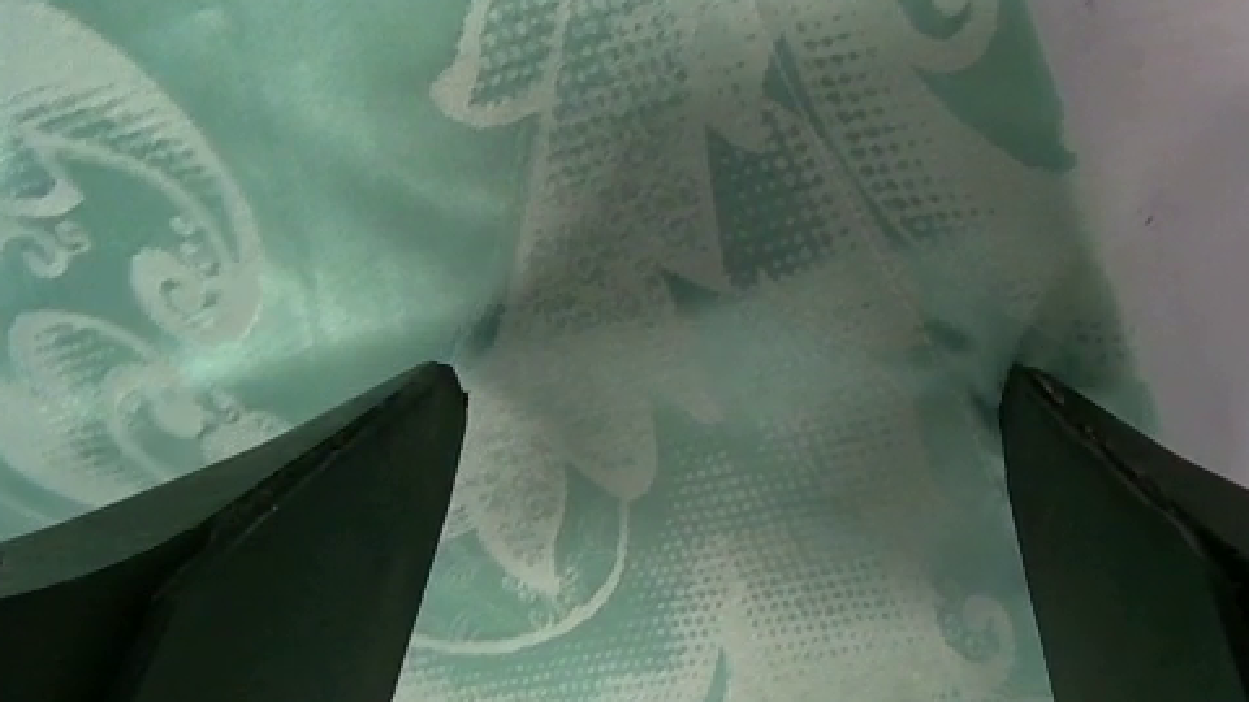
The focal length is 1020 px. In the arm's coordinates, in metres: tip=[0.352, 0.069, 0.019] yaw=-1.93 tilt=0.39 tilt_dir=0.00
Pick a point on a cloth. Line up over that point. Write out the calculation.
Cloth: at (526, 14)
Where the gripper would land: (741, 357)
Gap right in the image ≈ -0.027 m
Gap up in the image ≈ 0.053 m
Image right, in the arm's axes = (cos(yaw), sin(yaw)) = (cos(-1.93), sin(-1.93)) = (-0.352, -0.936)
Image up, in the arm's axes = (-sin(yaw), cos(yaw)) = (0.936, -0.352)
Move = gap right · image right + gap up · image up = -0.027 · (-0.352, -0.936) + 0.053 · (0.936, -0.352) = (0.059, 0.007) m
New position = tip + move = (0.352, 0.069) + (0.059, 0.007) = (0.411, 0.076) m
Length of the move = √(0.059² + 0.007²) = 0.059 m
Lined up before the move (within 0.02 m)? 0.059 ≥ 0.02, so no
